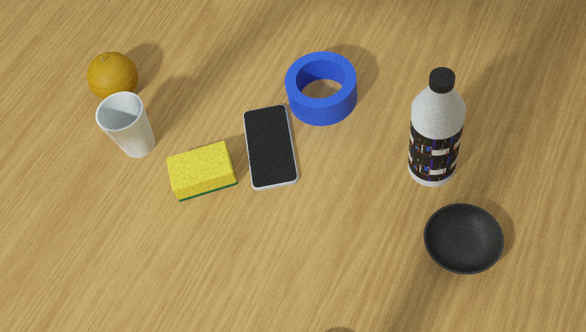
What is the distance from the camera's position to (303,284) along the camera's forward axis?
838 mm

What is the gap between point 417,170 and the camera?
87.1 centimetres

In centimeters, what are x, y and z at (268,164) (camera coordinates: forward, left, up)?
(93.4, 3.7, 0.2)

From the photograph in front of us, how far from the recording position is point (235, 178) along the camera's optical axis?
36.14 inches

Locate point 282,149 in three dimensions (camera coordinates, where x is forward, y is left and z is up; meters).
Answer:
(0.945, 0.015, 0.026)

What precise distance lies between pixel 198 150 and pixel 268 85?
6.95 inches

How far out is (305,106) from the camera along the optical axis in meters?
0.93

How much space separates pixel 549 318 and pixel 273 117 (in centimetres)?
48.2

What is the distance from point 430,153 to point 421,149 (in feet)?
0.05

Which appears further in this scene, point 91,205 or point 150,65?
point 150,65

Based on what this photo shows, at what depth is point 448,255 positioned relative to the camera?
82.9 centimetres

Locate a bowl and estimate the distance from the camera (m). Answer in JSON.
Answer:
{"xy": [464, 238], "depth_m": 0.838}

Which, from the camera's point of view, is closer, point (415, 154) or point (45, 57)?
point (415, 154)

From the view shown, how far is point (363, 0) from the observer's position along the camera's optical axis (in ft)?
3.59

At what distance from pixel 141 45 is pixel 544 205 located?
28.18 inches

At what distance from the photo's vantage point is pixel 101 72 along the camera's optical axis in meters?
0.99

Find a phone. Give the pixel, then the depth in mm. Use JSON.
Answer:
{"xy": [269, 148], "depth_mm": 949}

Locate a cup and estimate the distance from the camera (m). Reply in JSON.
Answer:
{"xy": [122, 116], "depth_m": 0.968}

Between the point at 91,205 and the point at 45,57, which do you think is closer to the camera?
the point at 91,205

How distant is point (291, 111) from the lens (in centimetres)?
98.8
